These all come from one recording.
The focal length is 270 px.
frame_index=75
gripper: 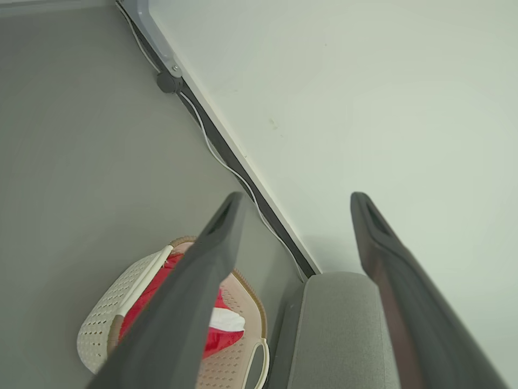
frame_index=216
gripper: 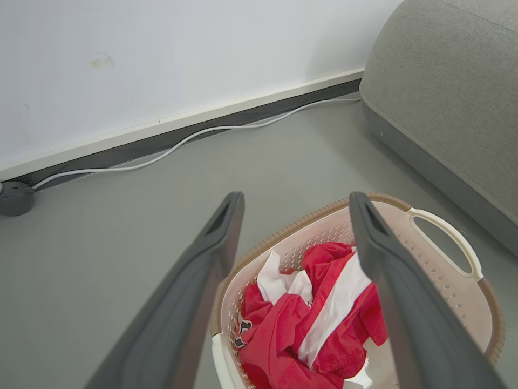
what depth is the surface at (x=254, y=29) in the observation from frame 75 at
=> 50.5 centimeters
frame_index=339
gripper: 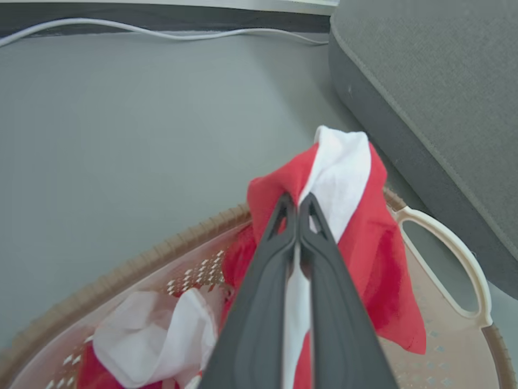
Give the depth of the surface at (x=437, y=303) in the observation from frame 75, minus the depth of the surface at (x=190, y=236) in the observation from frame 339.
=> -6.9 centimeters
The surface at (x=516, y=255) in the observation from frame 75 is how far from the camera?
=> 62.0 centimeters
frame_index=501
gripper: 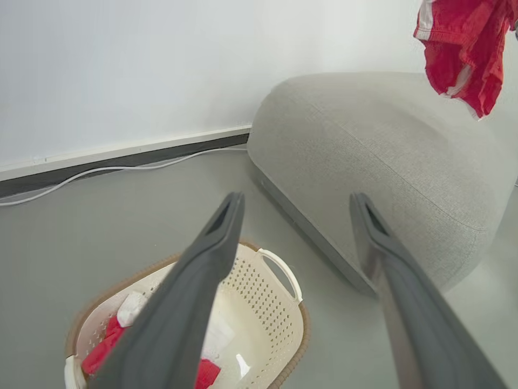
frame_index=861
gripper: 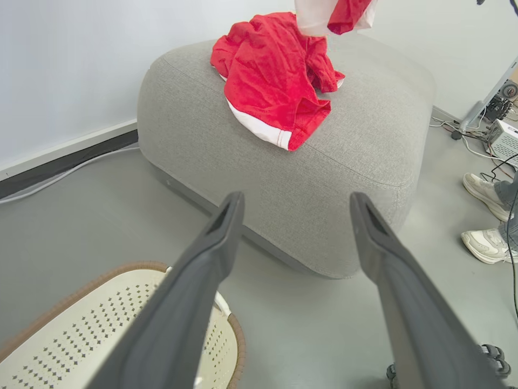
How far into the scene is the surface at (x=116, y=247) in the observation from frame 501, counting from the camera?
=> 49.6 centimeters
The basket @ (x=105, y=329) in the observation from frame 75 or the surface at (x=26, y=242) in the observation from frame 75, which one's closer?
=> the basket @ (x=105, y=329) in the observation from frame 75
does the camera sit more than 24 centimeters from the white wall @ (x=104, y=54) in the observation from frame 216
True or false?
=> true
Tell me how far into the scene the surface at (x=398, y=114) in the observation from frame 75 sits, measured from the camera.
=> 51.8 centimeters
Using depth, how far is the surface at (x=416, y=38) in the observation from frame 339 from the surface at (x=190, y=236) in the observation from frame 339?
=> 32.2 centimeters
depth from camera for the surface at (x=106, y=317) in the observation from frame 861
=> 37.1 centimeters
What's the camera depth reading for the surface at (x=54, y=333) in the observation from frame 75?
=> 35.5 centimeters
